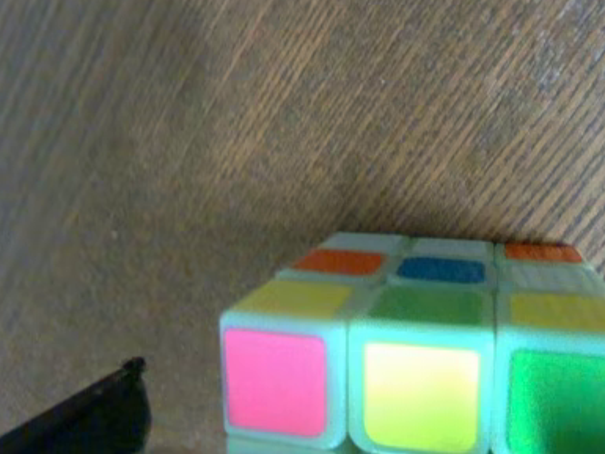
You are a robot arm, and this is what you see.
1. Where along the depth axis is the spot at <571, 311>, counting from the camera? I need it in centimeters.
Approx. 6.6 cm
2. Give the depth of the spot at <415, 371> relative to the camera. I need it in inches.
Approx. 2.6 in
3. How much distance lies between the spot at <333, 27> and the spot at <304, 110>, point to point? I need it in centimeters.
Approx. 2.0 cm
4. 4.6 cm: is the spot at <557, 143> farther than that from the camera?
Yes
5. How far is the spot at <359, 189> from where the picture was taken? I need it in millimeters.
Approx. 120 mm
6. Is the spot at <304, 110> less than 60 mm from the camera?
No
